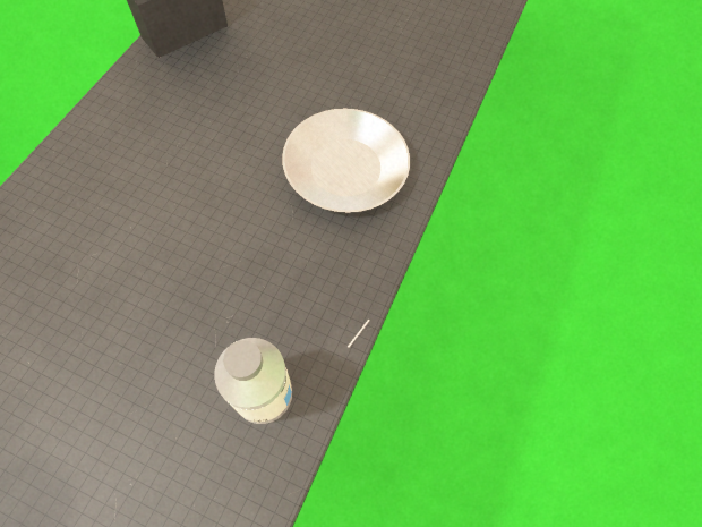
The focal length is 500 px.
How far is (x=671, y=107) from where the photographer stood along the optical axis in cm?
199.5

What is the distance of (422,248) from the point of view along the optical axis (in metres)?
1.68

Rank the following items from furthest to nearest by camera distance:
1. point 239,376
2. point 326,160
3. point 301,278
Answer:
point 326,160
point 301,278
point 239,376

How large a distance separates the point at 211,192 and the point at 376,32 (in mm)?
368

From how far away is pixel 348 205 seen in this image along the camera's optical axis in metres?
0.61

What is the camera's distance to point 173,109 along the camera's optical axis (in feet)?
2.26

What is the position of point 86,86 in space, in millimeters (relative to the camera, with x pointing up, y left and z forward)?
(677, 1013, 1921)

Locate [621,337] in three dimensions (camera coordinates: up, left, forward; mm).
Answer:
(-230, -844, 1568)

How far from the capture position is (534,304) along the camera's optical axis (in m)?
1.60

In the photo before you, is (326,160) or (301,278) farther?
(326,160)

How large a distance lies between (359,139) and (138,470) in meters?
0.47

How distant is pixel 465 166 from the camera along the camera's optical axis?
1830 millimetres

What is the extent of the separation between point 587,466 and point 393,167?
118.5 cm

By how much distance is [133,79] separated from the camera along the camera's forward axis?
71.0 centimetres

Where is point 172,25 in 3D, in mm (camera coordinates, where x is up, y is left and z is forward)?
(334, 251, 705)

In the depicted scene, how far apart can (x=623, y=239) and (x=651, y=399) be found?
54.0 cm

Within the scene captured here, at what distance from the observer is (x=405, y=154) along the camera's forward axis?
644 mm

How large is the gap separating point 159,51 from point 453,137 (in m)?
0.44

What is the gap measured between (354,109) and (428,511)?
1.11m

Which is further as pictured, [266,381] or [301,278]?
[301,278]

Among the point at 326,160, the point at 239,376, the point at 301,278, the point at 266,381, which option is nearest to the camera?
the point at 239,376

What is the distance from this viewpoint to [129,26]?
2.07 m
